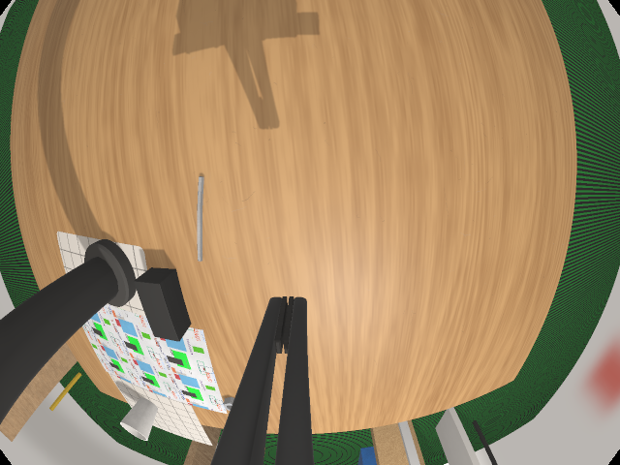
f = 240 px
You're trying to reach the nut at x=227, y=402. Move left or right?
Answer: left
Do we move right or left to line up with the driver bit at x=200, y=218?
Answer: left
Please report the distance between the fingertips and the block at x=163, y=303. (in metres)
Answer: around 0.180 metres
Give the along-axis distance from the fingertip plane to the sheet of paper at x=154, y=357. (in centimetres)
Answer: around 11.6 centimetres
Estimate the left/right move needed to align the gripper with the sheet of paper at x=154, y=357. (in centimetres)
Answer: 23.4 centimetres to the left
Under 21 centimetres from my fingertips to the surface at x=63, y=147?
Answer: no
